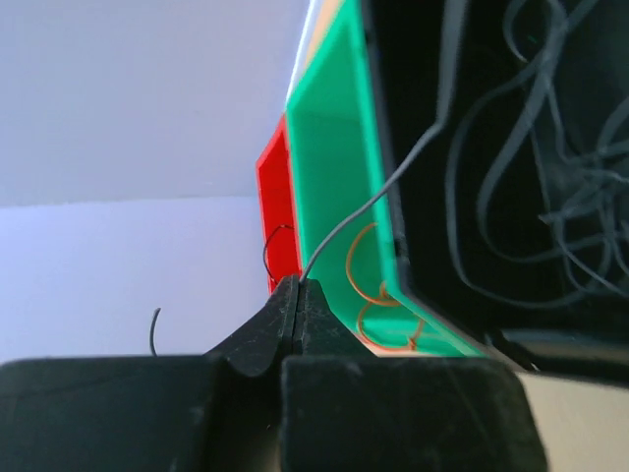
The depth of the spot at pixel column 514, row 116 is 17.6 centimetres.
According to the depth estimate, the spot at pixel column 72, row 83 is 46.7 centimetres from the camera.
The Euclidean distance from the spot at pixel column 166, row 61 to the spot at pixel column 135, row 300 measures 37.3 centimetres.
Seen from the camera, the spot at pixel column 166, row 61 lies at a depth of 47.0 centimetres.
